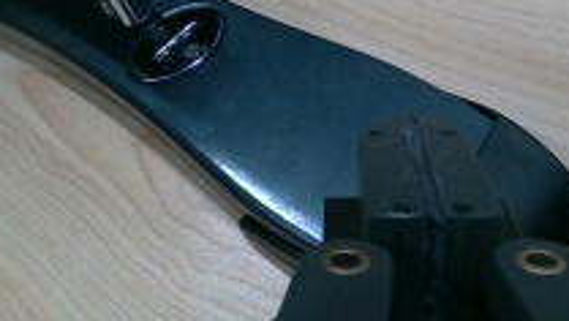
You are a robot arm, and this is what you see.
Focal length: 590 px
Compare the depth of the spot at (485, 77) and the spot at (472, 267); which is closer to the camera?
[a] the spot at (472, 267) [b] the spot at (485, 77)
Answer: a
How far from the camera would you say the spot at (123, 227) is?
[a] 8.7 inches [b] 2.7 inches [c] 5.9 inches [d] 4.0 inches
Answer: c
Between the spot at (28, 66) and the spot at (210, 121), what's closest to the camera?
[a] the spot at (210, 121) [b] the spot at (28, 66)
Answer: a
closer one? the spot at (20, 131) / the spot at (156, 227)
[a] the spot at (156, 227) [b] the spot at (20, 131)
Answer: a
